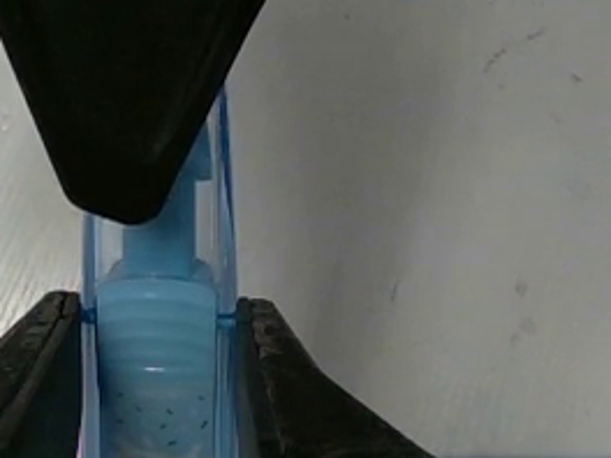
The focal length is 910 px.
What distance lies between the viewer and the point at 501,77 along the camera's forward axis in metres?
0.412

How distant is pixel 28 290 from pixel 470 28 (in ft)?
0.737

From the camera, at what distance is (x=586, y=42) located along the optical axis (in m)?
0.422

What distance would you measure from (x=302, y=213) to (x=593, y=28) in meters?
0.161

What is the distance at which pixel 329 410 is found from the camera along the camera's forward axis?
96 mm

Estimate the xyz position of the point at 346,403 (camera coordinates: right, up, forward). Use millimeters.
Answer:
(4, -19, 98)

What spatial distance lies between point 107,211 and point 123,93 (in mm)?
16

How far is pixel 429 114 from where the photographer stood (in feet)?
1.319

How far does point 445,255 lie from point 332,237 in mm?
48

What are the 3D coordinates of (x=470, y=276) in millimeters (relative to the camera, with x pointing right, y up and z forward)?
(67, -19, 386)

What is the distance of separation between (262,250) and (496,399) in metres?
0.110

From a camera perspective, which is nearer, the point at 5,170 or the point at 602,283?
the point at 5,170

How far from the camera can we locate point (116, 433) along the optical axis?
14.1cm

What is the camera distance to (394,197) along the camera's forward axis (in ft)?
1.279

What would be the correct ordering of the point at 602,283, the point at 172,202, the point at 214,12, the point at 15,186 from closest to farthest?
the point at 214,12 → the point at 172,202 → the point at 15,186 → the point at 602,283

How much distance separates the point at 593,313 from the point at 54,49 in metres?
0.325

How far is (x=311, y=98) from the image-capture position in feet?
1.300

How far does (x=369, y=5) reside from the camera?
0.412 meters

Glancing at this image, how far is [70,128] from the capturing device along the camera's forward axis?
109 millimetres

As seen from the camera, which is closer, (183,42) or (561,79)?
(183,42)

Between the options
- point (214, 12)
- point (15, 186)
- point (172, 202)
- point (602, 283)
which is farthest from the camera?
point (602, 283)

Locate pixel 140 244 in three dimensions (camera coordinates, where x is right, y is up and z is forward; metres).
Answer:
(-0.025, -0.002, 0.137)

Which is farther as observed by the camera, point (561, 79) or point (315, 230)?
point (561, 79)
